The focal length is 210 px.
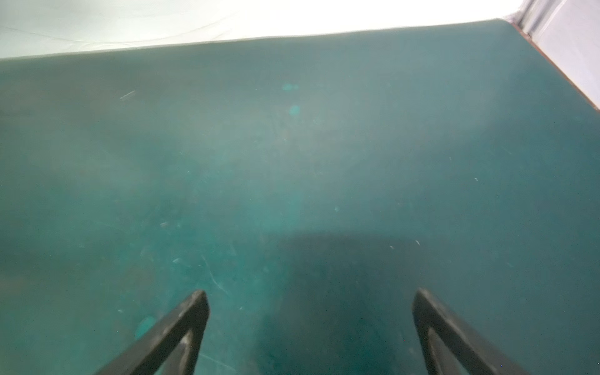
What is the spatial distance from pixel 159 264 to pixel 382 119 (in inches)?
9.56

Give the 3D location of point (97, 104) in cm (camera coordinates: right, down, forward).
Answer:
(-29.0, -10.4, 29.4)

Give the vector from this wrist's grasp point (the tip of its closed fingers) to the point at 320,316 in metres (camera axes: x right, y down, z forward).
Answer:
(0.010, 0.032, 0.045)

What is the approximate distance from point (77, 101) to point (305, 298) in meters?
0.407

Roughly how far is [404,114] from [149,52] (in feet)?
1.408

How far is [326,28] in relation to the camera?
13.51 inches

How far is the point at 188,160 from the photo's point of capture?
223 mm

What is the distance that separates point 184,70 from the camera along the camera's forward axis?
323mm

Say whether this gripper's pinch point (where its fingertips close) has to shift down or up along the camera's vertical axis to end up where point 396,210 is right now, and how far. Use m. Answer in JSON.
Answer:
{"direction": "up", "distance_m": 0.030}

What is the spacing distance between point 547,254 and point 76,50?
0.700m

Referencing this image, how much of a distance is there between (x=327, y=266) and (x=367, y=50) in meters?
0.293

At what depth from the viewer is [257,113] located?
0.831 ft

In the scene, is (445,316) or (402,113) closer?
(445,316)

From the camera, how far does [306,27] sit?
345 millimetres

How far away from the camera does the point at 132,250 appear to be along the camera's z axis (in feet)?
0.573

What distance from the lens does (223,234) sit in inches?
6.89

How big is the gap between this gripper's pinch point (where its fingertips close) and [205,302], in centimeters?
4.6

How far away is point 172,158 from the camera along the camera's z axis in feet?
0.745

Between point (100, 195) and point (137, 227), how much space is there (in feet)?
0.207

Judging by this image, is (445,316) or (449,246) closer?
(445,316)

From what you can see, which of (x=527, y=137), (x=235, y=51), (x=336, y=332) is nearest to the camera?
(x=336, y=332)

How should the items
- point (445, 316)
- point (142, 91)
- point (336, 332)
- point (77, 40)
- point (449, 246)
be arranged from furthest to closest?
point (77, 40) > point (142, 91) > point (449, 246) > point (336, 332) > point (445, 316)

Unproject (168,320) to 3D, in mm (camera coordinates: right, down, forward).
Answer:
(-47, 44, 73)

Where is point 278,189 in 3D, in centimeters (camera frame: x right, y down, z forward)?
(-2.4, 0.5, 19.3)

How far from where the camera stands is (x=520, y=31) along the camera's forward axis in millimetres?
308

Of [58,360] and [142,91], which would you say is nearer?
[58,360]

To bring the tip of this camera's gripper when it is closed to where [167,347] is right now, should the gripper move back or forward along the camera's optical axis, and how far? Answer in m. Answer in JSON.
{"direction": "back", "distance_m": 0.025}
